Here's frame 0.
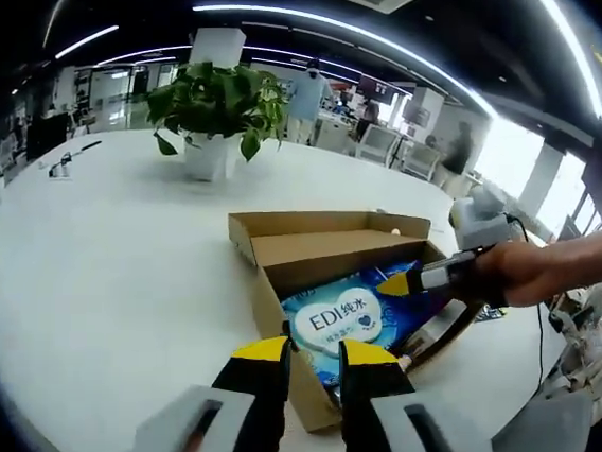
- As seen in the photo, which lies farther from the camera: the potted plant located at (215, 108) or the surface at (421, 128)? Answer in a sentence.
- Seen from the camera, of the potted plant located at (215, 108) and the surface at (421, 128) the further one is the surface at (421, 128).
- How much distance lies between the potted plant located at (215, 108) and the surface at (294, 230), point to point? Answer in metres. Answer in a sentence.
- The direct distance between the potted plant located at (215, 108) and the surface at (294, 230) works out to 0.287 m.
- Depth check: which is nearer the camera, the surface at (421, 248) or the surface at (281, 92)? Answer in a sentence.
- Of the two, the surface at (421, 248) and the surface at (281, 92), the one nearest the camera is the surface at (421, 248).
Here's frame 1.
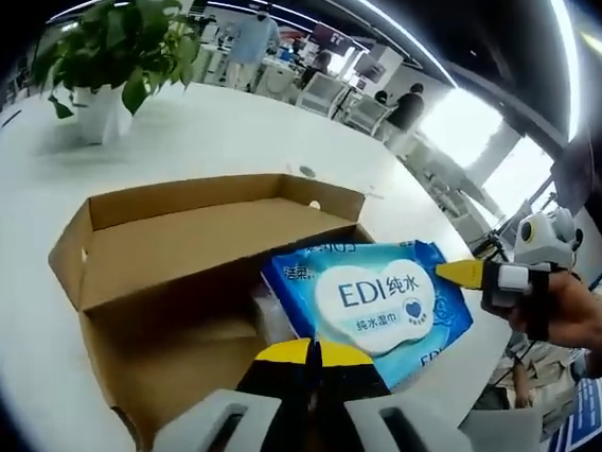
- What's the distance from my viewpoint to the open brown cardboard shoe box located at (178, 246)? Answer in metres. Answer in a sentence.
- From the viewpoint of this photo, the open brown cardboard shoe box located at (178, 246) is 0.171 m away.
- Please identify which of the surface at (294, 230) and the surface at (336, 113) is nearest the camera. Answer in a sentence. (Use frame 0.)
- Between the surface at (294, 230) and the surface at (336, 113), the one that comes first in depth is the surface at (294, 230).
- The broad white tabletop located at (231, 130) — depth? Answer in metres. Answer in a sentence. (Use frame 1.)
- The broad white tabletop located at (231, 130) appears at a camera distance of 0.507 m.
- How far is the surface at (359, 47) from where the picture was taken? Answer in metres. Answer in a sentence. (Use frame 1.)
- Measured from the camera, the surface at (359, 47) is 4.353 m away.
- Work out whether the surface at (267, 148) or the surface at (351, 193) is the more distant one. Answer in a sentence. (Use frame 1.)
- Comparing the surface at (351, 193) and the surface at (267, 148), the more distant object is the surface at (267, 148).
